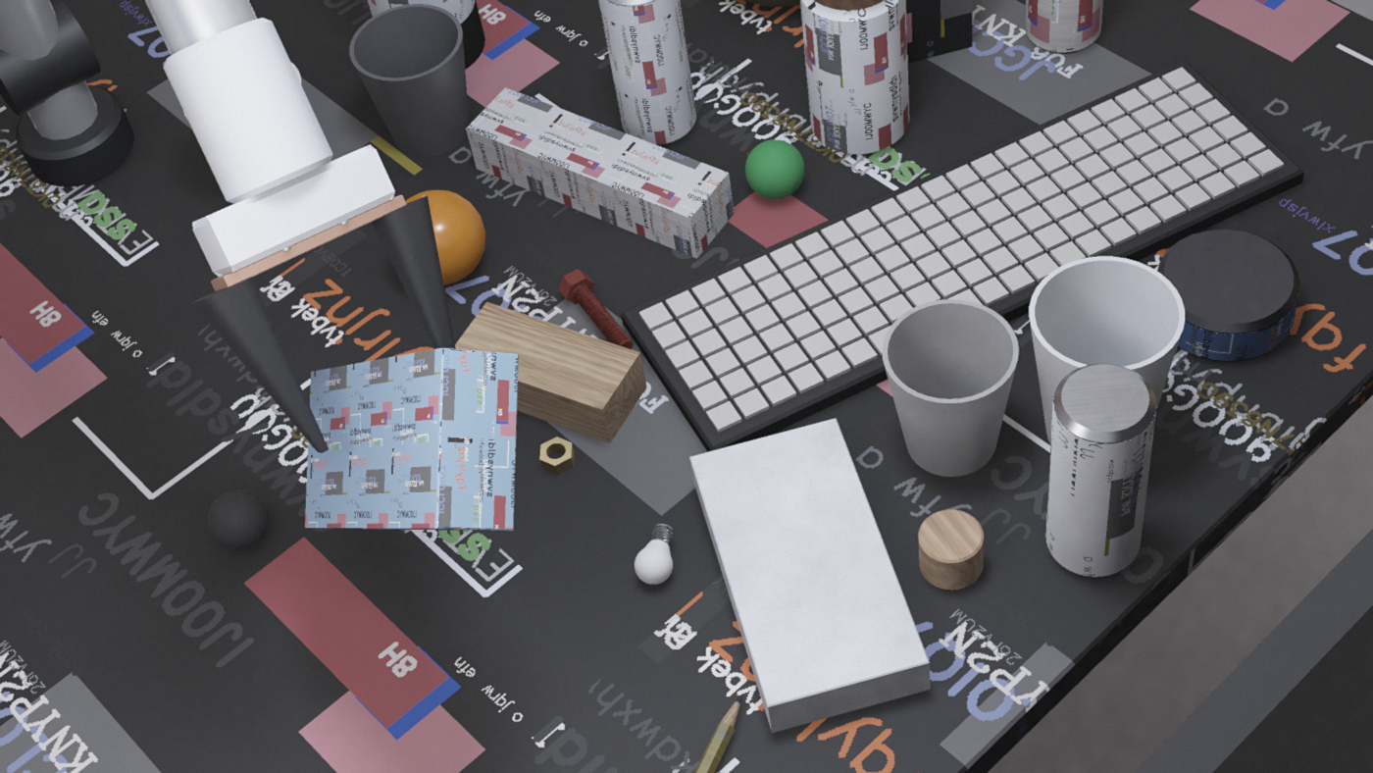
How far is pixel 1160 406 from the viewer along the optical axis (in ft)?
3.869

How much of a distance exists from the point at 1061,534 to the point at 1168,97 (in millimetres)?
379

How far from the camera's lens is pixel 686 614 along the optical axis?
112.4cm

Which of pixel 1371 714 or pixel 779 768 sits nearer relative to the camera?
pixel 1371 714

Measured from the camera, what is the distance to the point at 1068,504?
106.2 centimetres

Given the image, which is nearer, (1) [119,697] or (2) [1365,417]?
(1) [119,697]

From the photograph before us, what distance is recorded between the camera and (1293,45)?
1362mm

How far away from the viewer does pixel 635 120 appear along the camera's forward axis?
53.18 inches

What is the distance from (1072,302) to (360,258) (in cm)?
49.0

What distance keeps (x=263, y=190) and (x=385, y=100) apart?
402 mm

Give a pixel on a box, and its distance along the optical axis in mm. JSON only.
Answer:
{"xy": [808, 576], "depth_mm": 1096}

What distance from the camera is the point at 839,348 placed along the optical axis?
1.218m

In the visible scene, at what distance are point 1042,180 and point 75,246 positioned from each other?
2.198ft

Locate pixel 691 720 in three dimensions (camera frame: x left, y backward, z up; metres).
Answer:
(-0.003, -1.080, -0.184)

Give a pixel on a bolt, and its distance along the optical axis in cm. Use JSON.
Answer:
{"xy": [584, 295], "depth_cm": 126.9}

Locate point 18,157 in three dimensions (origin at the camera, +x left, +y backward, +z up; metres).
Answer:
(0.492, -1.439, 0.168)

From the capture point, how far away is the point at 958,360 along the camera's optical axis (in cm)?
116.6

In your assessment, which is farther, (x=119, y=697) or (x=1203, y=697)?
(x=1203, y=697)

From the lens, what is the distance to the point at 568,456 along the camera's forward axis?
46.97 inches
